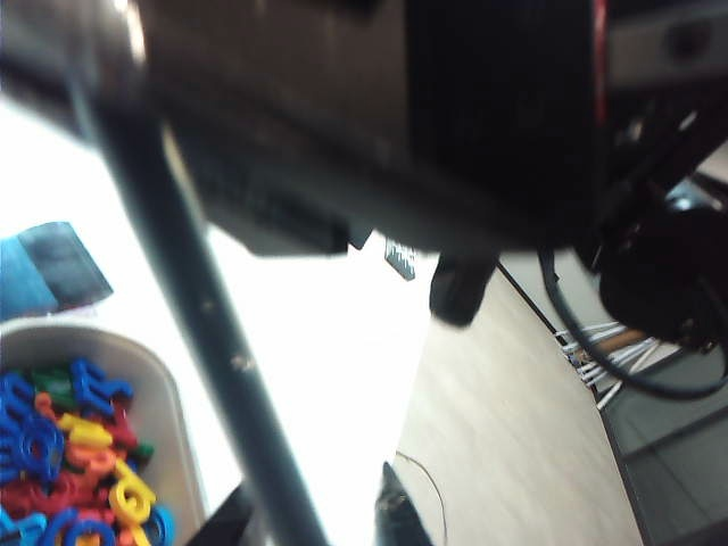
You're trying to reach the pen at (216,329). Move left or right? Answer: Left
